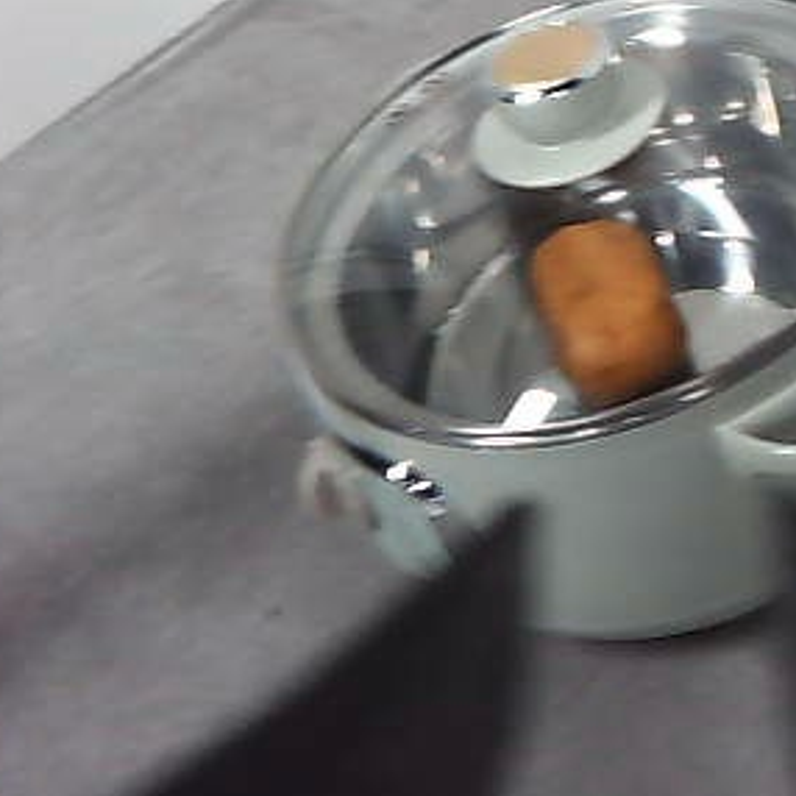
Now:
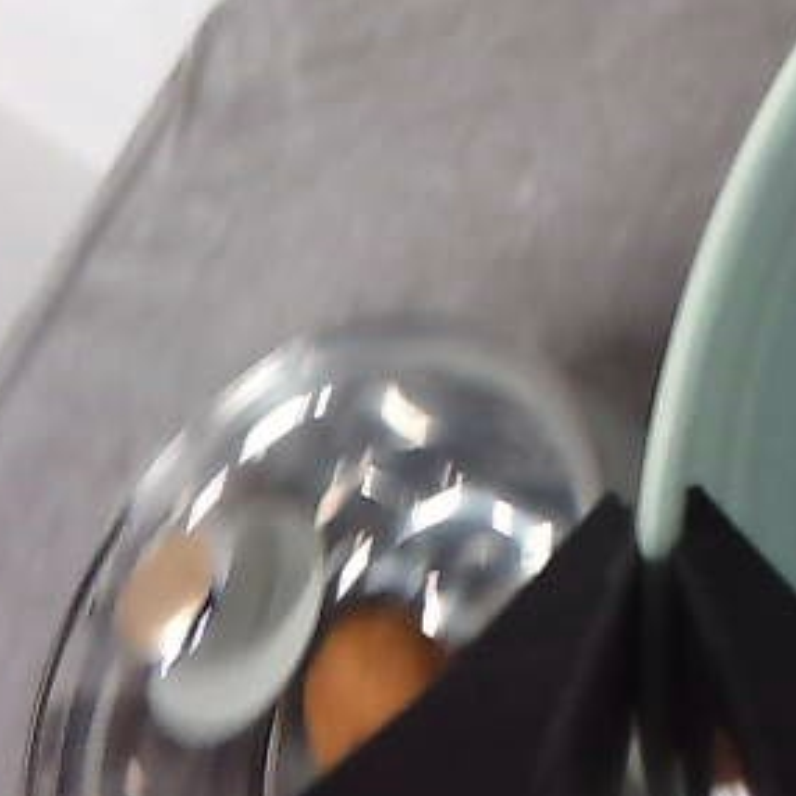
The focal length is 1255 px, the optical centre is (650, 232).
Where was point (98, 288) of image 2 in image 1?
[308, 0]
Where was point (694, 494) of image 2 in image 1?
on the gripper
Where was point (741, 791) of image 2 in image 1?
on the gripper
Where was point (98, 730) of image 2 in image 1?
[348, 224]
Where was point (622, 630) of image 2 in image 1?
on the gripper
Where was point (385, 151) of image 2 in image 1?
out of view
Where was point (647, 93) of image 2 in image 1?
out of view
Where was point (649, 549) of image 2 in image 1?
on the gripper
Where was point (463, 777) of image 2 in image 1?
on the gripper
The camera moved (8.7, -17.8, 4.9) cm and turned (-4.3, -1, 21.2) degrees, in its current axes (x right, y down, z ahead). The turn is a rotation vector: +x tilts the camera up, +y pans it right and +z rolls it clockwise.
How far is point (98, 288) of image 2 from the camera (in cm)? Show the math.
In image 1: (308, 0)
Lens distortion: small
With the camera's turn undone = (308, 0) rotated by (4.3, 1, -21.2) degrees = (248, 42)
Shift in y = 42 - 288 = -246 px
Pixels from centre = 42 - 232 = -190 px
Depth = (focal length × move down - pixels from centre × move ahead) / shift = (1255 × (-17.8) - (-190) × 4.9) / (-246) = (-22339 - (-931)) / (-246) = -21408 / (-246) = 87.0 cm
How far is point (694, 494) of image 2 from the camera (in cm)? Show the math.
In image 1: it moves with the camera, so can't triangulate
Estimated depth ≈ 12.5 cm
